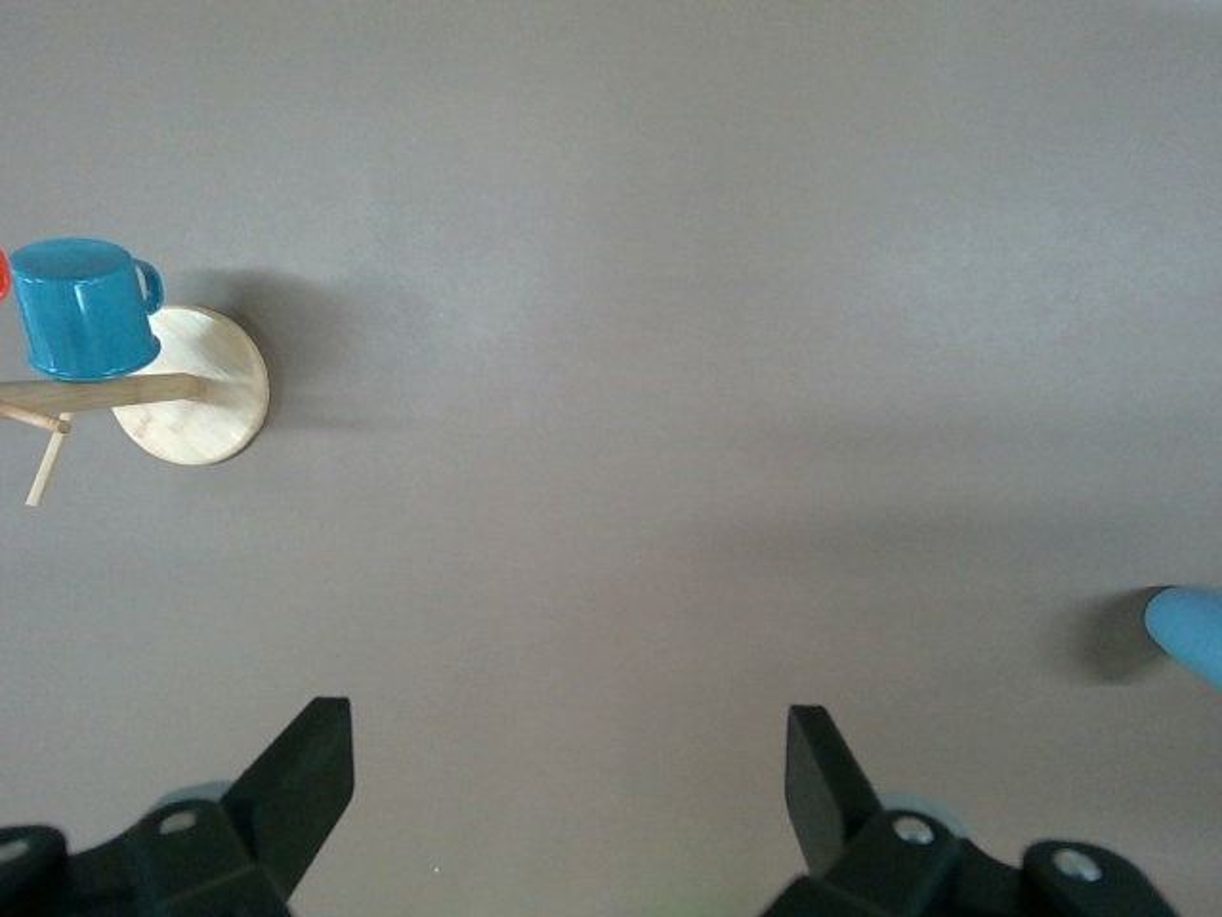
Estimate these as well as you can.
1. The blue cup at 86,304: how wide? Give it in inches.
3.5 inches.
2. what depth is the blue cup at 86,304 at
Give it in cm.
45.5 centimetres.
